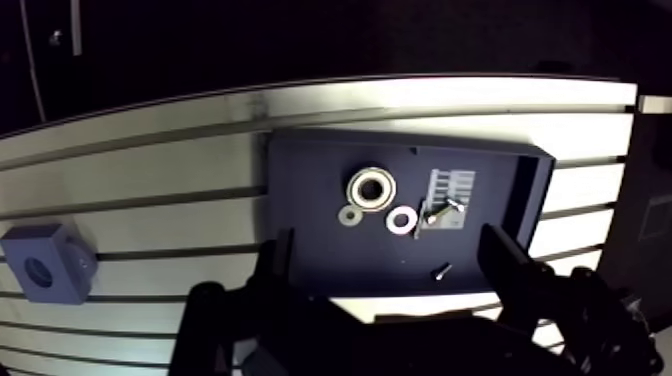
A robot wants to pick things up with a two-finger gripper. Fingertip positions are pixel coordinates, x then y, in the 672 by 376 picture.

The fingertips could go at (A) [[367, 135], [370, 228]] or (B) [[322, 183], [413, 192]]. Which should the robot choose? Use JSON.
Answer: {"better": "B", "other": "blocked"}

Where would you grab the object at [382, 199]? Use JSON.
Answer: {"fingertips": [[333, 198], [405, 171]]}

